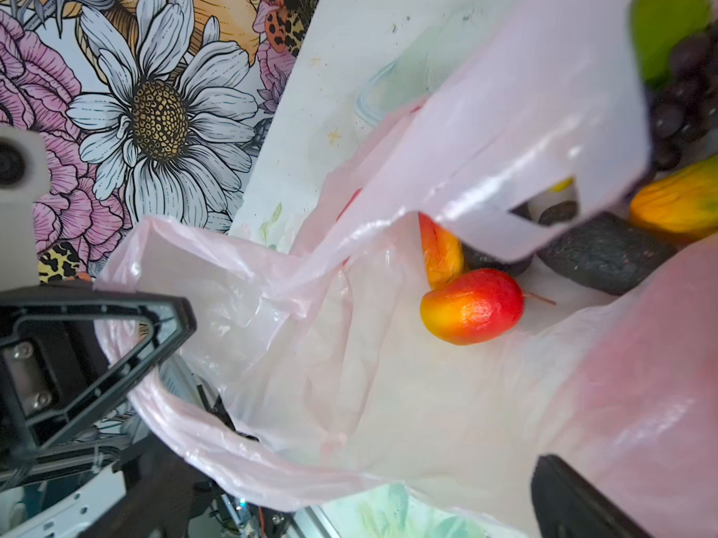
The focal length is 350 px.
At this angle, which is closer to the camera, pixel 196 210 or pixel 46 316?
pixel 46 316

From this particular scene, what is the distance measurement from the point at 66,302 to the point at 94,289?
0.042 feet

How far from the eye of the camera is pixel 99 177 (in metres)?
0.502

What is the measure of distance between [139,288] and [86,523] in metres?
0.319

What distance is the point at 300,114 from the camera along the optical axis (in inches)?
20.89

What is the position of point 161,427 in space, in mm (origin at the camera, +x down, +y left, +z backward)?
(66, 88, -156)

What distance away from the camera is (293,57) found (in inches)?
24.53

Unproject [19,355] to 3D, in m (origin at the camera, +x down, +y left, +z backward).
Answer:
(0.033, 0.139, -0.144)

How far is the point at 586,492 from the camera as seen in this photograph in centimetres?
7.4

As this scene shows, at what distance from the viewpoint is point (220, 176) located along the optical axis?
0.620m

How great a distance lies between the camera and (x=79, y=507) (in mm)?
335

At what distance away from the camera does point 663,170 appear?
0.239 metres

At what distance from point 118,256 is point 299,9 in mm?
593

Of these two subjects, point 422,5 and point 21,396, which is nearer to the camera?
point 21,396

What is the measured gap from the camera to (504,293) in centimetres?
25.3

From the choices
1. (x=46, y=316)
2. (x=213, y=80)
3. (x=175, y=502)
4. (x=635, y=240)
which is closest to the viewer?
(x=175, y=502)

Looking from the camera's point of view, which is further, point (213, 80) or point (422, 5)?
point (213, 80)

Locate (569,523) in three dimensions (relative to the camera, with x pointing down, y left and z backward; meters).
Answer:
(0.052, -0.046, -0.076)

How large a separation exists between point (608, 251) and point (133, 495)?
27.4cm

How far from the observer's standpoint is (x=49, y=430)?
0.488ft

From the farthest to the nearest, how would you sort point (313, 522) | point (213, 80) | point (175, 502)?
point (213, 80) > point (313, 522) > point (175, 502)

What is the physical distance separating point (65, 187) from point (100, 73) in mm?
149

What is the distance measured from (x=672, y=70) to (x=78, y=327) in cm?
34.3
